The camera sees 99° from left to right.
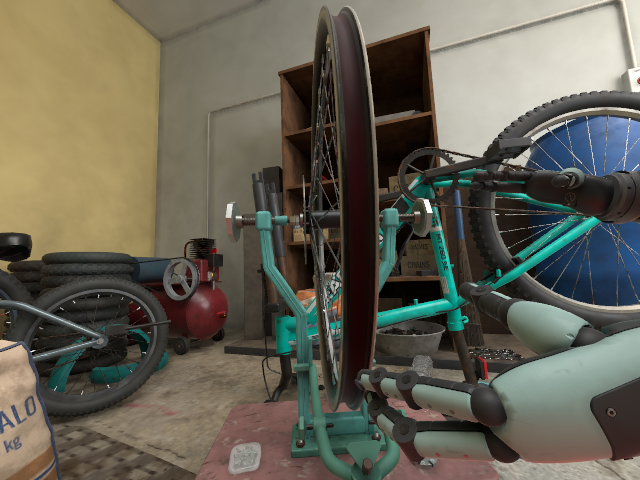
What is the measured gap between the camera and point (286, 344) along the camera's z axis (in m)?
0.802

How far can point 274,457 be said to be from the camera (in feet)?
1.377

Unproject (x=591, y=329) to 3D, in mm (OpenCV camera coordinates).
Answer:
(114, 38, 115)

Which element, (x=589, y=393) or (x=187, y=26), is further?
(x=187, y=26)

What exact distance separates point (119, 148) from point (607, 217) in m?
2.732

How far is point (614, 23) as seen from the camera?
4.734ft

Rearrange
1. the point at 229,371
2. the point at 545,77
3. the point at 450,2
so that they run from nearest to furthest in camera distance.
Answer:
the point at 229,371
the point at 545,77
the point at 450,2

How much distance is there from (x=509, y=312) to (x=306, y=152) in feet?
5.521

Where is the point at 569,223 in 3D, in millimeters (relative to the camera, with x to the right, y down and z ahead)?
(692, -46, 760)

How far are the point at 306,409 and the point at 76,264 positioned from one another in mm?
1289

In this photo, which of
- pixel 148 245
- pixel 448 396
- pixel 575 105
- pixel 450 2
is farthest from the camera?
pixel 148 245

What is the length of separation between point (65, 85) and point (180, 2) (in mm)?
1127

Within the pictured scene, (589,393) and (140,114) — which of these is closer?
(589,393)

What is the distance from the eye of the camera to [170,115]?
2.461 metres

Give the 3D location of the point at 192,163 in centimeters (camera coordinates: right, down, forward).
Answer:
(-107.9, -64.7, 232.0)

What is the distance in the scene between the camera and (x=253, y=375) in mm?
1064

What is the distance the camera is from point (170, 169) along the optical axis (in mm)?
2398

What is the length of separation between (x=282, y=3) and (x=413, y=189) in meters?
2.307

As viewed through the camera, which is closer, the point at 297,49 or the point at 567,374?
the point at 567,374

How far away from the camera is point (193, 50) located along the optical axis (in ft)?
8.015

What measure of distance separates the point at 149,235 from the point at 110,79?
1.235 m

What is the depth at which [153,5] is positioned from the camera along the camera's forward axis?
2.238m

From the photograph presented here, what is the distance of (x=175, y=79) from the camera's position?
248.3 cm
